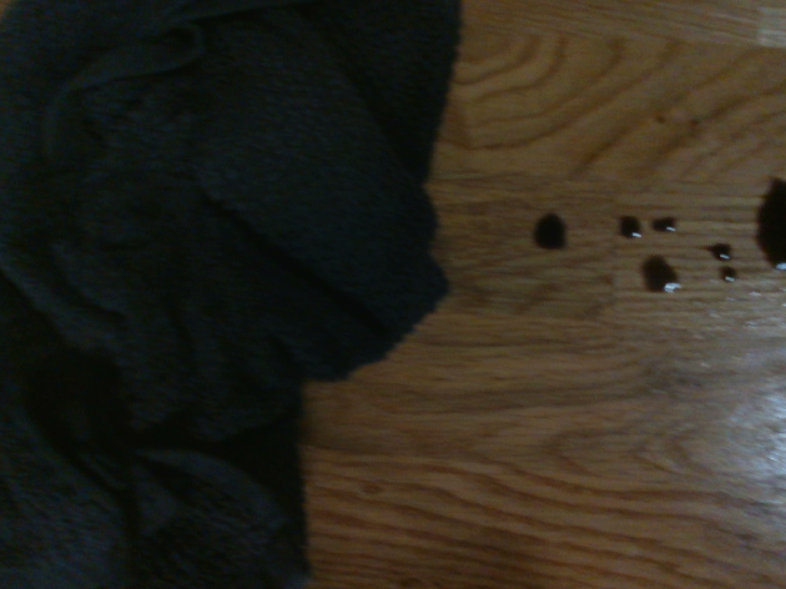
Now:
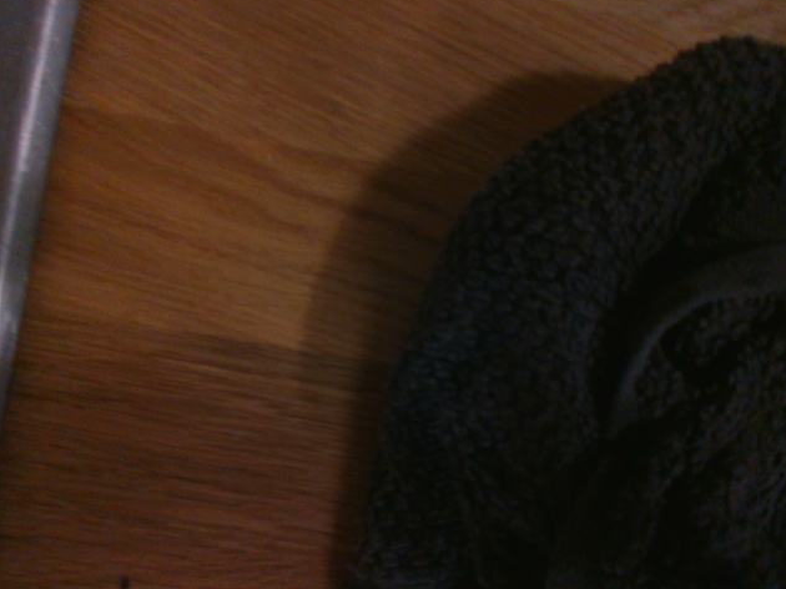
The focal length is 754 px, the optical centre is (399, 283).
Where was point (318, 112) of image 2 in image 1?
out of view
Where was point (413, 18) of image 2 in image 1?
out of view
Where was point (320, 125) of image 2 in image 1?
out of view
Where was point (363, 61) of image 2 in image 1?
out of view
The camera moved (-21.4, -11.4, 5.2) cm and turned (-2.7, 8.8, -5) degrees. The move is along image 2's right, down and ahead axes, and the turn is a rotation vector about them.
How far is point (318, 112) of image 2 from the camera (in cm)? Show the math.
Match in image 1: out of view, so can't triangulate
Depth ≈ 20.3 cm
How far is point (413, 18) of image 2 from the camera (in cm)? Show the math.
Match in image 1: out of view, so can't triangulate
Depth ≈ 20.6 cm
